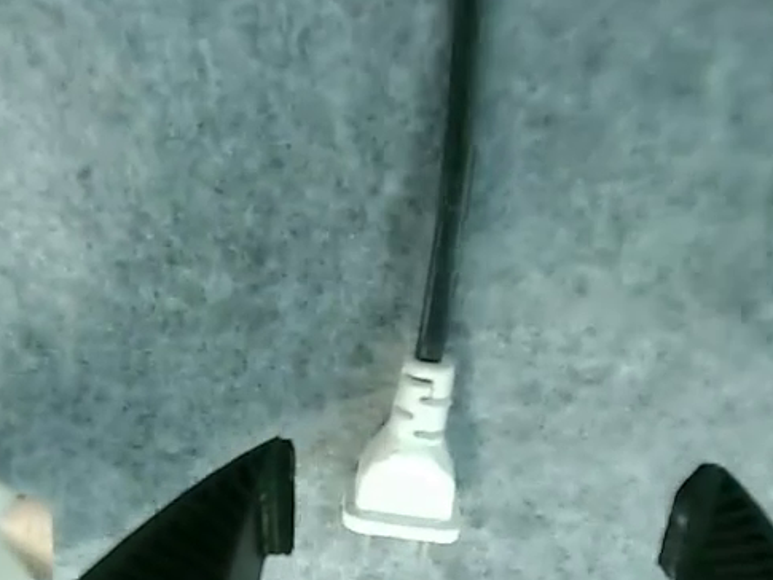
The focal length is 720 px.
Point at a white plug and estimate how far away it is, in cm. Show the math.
Position in the image: (402, 497)
Endpoints: (400, 375), (400, 537)
Apparent size = 537 - 375 = 162 px
Actual size ≈ 3.4 cm
Depth = focal length * actual size / apparent size = 720 * 3.4 / 162 = 15.1 cm
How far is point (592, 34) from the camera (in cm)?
11.4
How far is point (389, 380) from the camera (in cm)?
14.4
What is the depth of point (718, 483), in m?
0.106
